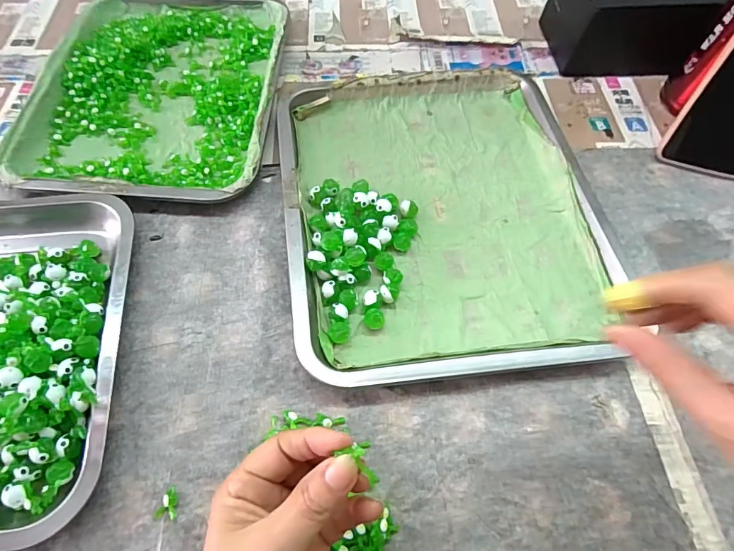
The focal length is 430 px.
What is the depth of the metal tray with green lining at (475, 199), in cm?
37.2
